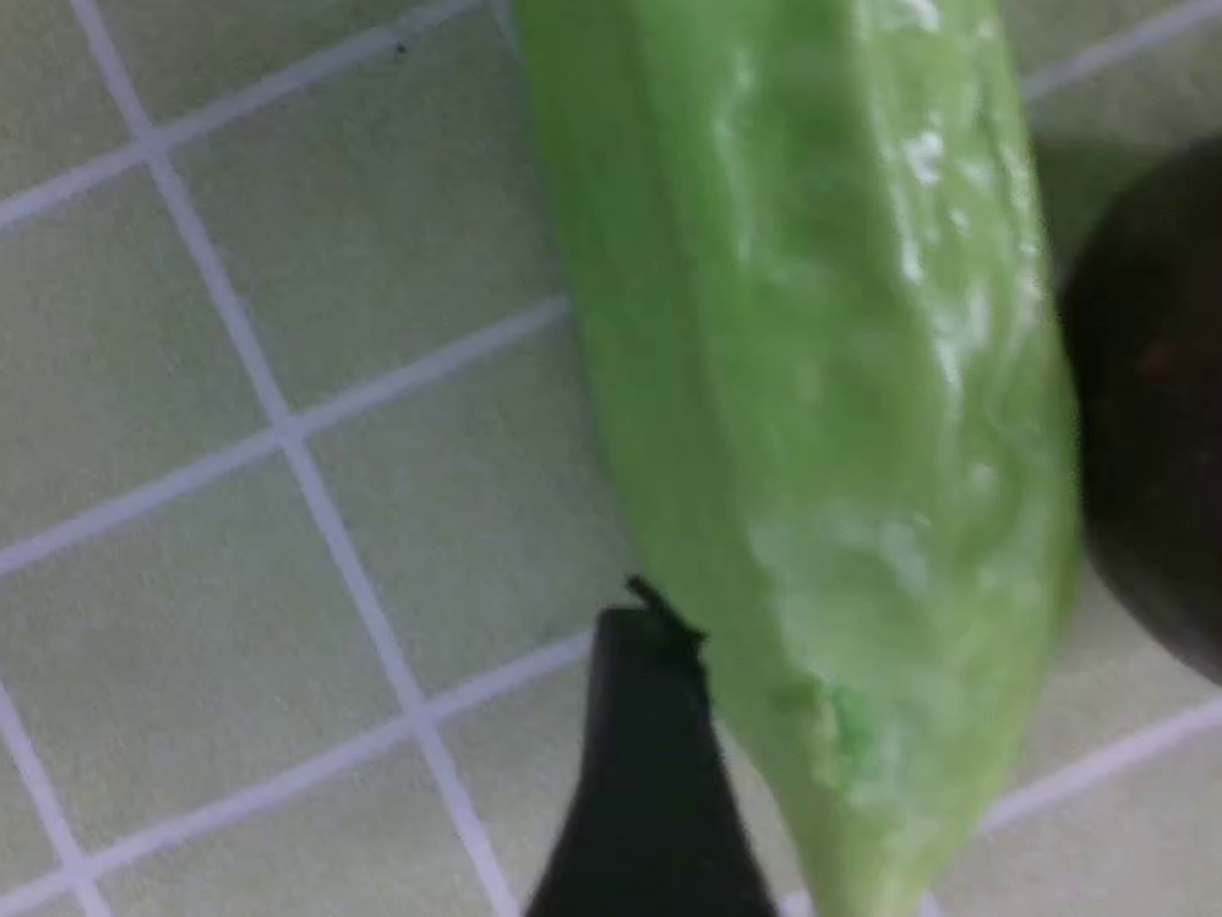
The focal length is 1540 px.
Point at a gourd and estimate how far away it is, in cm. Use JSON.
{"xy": [789, 210], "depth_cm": 13.6}
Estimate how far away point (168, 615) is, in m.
0.190
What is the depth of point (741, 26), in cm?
13.5
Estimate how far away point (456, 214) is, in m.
0.191
